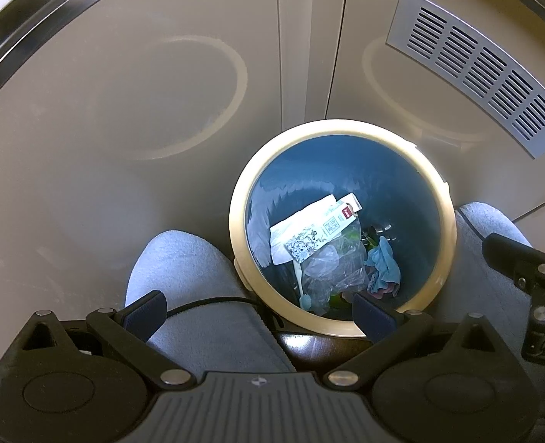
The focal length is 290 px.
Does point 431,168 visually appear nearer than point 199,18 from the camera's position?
No

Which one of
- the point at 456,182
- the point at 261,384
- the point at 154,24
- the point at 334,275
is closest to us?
the point at 261,384

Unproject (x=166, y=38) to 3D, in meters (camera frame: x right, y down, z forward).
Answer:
(-0.082, -0.145, 0.182)

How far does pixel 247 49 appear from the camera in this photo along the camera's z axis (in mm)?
263

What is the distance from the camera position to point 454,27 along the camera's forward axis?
185 millimetres

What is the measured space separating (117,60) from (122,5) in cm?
4.4

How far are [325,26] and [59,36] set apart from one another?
0.295 meters

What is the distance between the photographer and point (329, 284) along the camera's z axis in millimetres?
522

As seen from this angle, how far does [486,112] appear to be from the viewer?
238 mm

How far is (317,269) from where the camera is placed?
0.537 metres

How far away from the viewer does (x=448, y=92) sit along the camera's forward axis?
258 mm

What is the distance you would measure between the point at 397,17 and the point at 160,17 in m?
0.229

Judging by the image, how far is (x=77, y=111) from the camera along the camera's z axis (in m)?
0.163

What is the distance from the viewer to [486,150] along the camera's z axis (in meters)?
0.279

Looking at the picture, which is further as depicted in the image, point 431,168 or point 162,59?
point 431,168

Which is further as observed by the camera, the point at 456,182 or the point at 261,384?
the point at 456,182

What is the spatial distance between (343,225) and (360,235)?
0.047 metres

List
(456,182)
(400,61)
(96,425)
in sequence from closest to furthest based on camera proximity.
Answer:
(96,425)
(400,61)
(456,182)

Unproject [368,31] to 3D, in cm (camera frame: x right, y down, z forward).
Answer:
(11.0, -21.8, 26.1)

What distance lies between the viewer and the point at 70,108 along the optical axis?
0.510ft

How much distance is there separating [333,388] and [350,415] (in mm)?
11

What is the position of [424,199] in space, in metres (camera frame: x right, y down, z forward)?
(0.238, -0.034, 0.400)

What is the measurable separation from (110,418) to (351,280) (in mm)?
515
